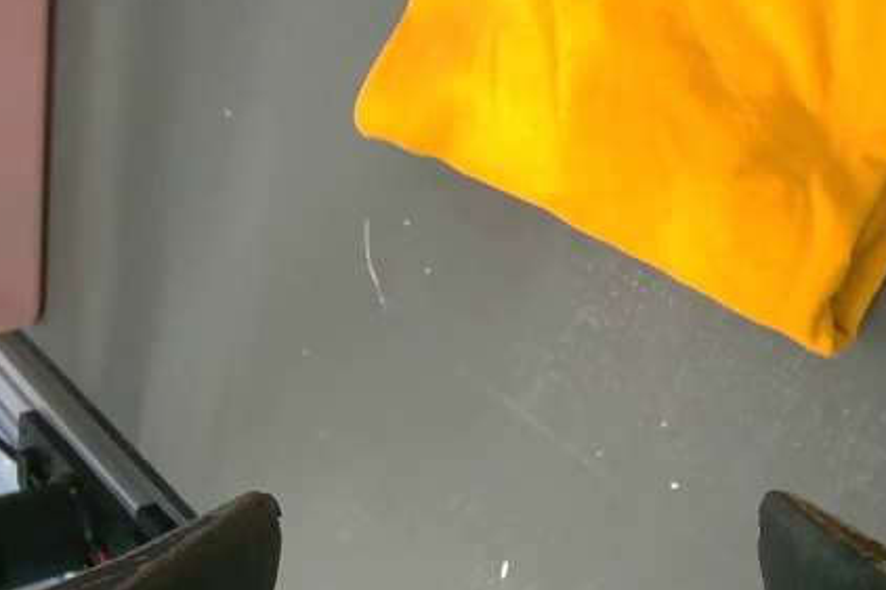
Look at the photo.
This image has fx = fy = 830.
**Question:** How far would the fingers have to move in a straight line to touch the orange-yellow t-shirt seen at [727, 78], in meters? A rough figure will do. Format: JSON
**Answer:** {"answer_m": 0.13}

